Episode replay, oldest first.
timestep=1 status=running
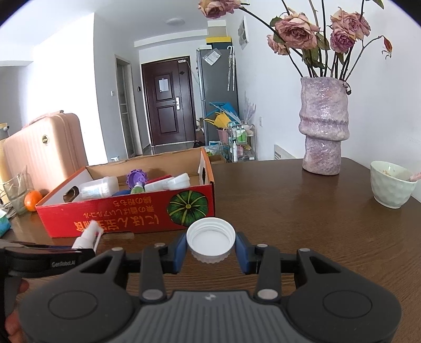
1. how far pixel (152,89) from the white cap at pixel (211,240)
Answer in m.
4.78 m
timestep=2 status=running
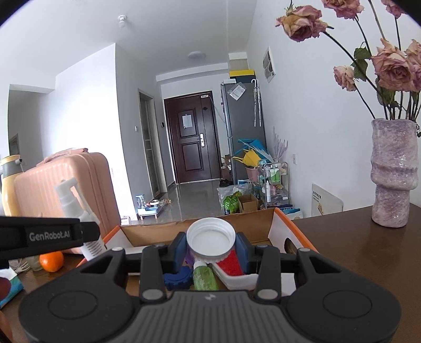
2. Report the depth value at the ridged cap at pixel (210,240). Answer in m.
0.14 m
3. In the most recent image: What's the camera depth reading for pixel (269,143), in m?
2.52 m
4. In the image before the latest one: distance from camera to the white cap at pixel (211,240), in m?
0.14 m
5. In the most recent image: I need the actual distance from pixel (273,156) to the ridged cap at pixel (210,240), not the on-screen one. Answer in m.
2.43 m
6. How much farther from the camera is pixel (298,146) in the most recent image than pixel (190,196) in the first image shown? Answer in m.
1.20 m
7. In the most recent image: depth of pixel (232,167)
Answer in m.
2.96 m
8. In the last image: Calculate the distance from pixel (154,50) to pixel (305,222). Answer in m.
3.50 m
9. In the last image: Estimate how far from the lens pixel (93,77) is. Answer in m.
2.16 m
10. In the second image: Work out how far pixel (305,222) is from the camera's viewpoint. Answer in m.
0.43 m
